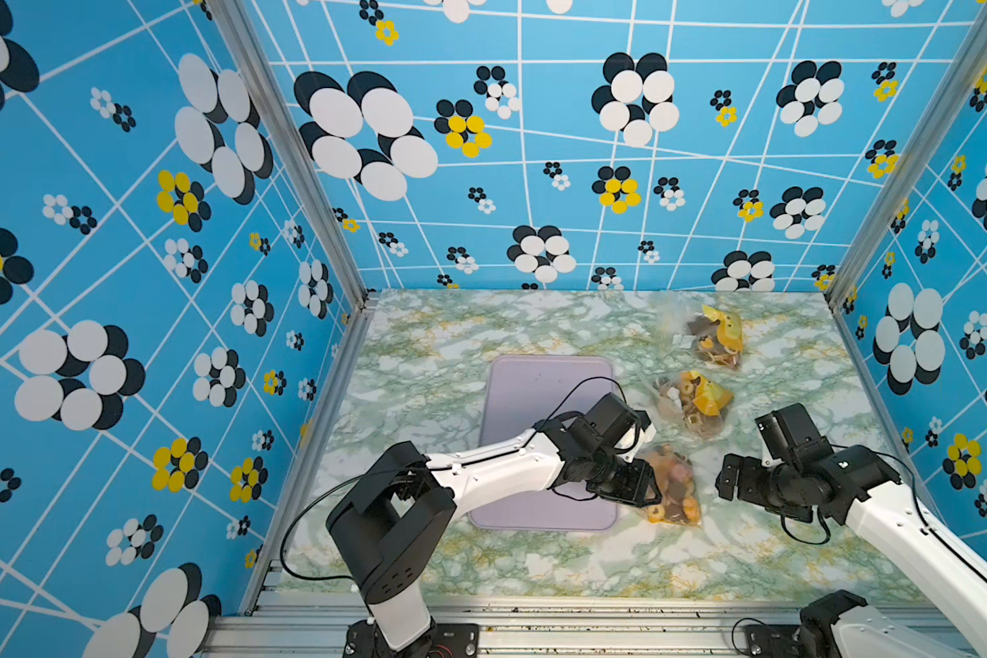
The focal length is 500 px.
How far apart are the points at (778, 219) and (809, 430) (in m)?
0.631
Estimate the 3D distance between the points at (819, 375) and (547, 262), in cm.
66.0
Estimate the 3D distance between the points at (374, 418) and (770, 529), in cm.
78.1
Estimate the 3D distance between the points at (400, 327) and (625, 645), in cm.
80.5
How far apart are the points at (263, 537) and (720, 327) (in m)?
0.994
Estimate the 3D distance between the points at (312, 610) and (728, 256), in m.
1.098
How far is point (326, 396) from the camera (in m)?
1.107
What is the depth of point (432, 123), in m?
0.942
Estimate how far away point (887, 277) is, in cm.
108.8
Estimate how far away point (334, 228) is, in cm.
109.7
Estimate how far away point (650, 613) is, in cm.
81.7
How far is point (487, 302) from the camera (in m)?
1.223
